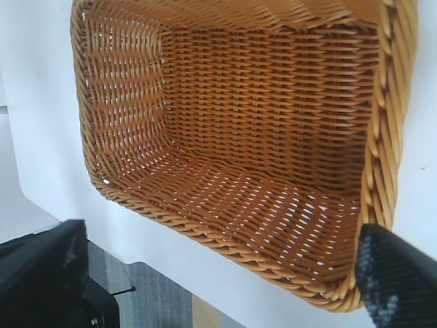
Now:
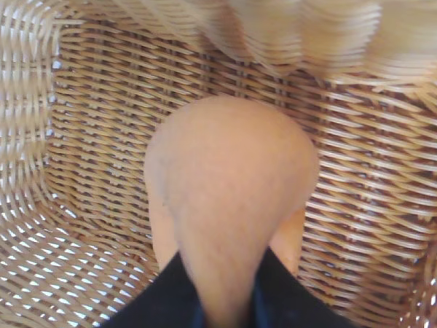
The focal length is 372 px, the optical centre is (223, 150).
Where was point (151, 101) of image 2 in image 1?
[212, 69]
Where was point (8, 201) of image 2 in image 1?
[148, 146]
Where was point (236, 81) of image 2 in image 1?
[254, 43]
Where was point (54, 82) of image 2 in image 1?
[163, 71]
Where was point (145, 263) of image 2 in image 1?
[222, 169]
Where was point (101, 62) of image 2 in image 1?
[184, 52]
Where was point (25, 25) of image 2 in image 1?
[142, 41]
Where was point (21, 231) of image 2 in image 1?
[156, 161]
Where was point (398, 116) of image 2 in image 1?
[345, 39]
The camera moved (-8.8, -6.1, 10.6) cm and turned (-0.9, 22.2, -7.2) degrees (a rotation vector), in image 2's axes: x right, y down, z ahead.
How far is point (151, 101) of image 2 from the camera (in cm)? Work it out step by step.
Same point in image 1: (212, 69)
Lens distortion: small
Corrected for the turn = (212, 69) rotated by (0.9, -22.2, 7.2) degrees = (71, 45)
Disparity in x = 71 - 151 = -80 px
Pixels from centre = 71 - 223 = -152 px
Depth = (focal length * move right - pixels from centre * move ahead) / disparity = (372 * (-8.8) - (-152) * 10.6) / (-80) = (-3273.6 - (-1611.2)) / (-80) = -1662.4 / (-80) = 20.8 cm
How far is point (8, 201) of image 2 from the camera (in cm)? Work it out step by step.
Same point in image 1: (148, 146)
Lens distortion: small
Corrected for the turn = (148, 146) rotated by (0.9, -22.2, 7.2) degrees = (-22, 118)
Disparity in y = 118 - 201 = -83 px
Pixels from centre = 118 - 150 = -32 px
Depth = (focal length * move down - pixels from centre * move ahead) / disparity = (372 * (-6.1) - (-32) * 10.6) / (-83) = (-2269.2 - (-339.2)) / (-83) = -1930 / (-83) = 23.3 cm
